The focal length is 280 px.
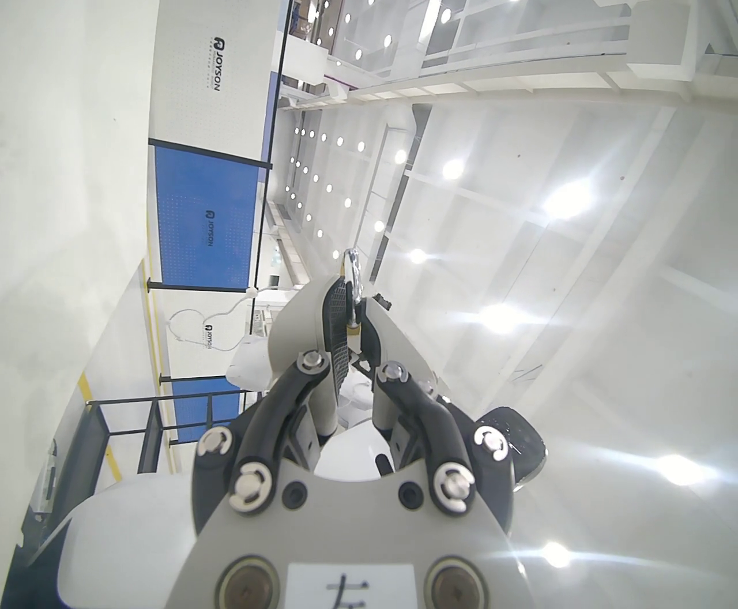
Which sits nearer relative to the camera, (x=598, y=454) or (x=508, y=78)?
(x=598, y=454)

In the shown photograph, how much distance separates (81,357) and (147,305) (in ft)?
12.395

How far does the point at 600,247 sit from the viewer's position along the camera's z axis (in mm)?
5718

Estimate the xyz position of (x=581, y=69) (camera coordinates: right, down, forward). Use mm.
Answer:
(3942, -4163, 4397)

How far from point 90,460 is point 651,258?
8.220 metres

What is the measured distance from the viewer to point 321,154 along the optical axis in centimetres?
1371.2

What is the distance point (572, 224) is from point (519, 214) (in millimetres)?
1282

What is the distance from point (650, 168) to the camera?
4.896 m

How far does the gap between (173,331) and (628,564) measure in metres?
8.785

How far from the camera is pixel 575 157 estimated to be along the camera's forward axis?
5987mm

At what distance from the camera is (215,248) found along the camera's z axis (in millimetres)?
3190

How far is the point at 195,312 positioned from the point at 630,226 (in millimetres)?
8131

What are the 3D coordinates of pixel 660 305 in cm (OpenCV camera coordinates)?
(562.8, 0.2, 473.7)

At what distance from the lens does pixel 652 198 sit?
4.913 m

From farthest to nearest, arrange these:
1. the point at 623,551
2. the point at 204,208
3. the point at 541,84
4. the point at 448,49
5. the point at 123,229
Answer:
the point at 448,49 → the point at 541,84 → the point at 623,551 → the point at 204,208 → the point at 123,229

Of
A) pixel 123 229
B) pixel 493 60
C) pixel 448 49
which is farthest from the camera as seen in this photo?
pixel 448 49

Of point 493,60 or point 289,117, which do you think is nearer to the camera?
point 493,60

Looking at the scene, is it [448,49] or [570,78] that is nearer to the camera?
[570,78]

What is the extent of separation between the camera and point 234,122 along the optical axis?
2534 mm

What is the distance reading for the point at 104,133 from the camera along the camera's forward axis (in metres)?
0.286

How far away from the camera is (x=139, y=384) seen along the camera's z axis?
312.1cm

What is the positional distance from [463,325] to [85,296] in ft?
28.436

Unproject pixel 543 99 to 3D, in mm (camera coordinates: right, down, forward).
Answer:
(4326, -4807, 6061)
